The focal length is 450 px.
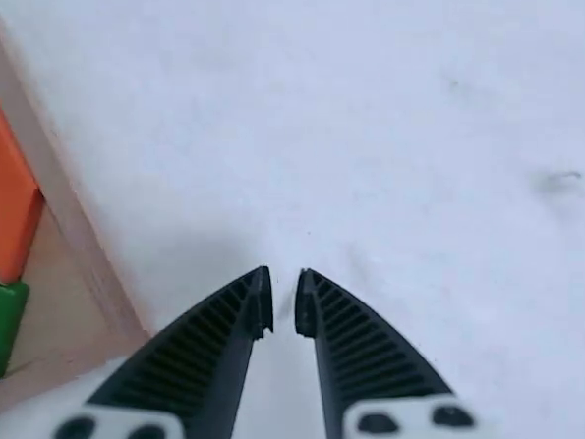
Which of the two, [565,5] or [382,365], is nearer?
[382,365]

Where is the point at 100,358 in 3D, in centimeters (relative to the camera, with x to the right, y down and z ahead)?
(-7.2, 5.3, 16.8)

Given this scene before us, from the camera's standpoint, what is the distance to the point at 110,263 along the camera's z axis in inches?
6.31

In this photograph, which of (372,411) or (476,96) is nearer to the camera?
(372,411)

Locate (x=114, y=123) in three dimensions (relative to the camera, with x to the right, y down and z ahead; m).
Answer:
(-0.061, -0.033, 0.152)

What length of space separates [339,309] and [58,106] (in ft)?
0.384

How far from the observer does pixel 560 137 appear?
15.7 cm

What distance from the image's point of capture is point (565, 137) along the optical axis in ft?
0.514

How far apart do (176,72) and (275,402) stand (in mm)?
126

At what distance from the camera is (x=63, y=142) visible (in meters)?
0.153

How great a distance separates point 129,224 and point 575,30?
0.166 m

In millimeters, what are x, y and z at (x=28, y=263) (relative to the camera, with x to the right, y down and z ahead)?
(-95, 16, 159)

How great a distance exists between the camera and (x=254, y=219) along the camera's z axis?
15.9 cm

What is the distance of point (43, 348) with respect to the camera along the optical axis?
16.6 centimetres

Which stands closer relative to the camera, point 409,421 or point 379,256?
point 409,421

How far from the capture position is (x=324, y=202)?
0.158 meters

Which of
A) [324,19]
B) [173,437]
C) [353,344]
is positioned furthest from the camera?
[324,19]

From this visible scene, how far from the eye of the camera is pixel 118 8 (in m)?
0.146

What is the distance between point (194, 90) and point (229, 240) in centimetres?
5.3

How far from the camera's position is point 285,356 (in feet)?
0.552

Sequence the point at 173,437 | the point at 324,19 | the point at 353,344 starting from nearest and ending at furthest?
the point at 173,437 → the point at 353,344 → the point at 324,19

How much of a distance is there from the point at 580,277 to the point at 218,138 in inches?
5.50

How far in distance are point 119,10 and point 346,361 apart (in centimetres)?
13.1
